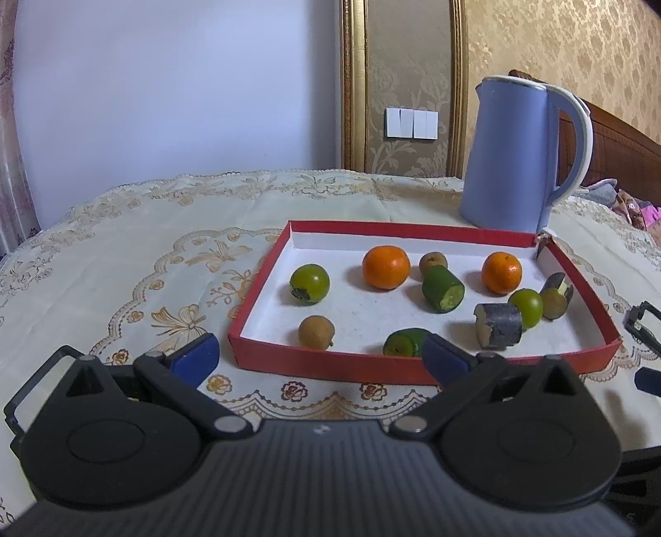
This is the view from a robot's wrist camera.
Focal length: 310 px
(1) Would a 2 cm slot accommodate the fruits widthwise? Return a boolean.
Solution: False
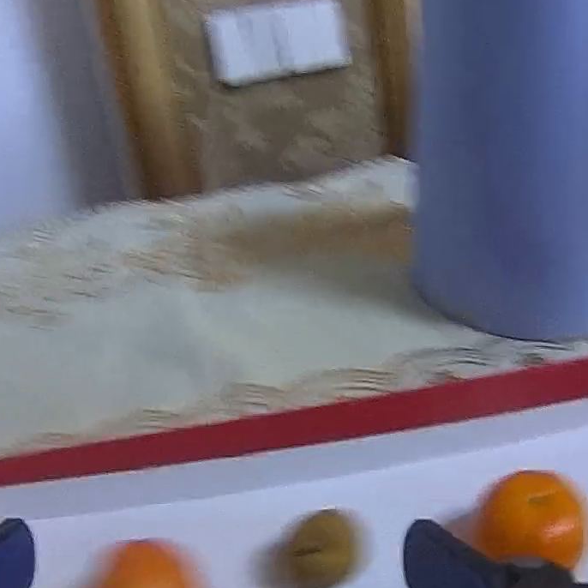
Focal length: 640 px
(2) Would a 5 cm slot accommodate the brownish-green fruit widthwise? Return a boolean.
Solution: True
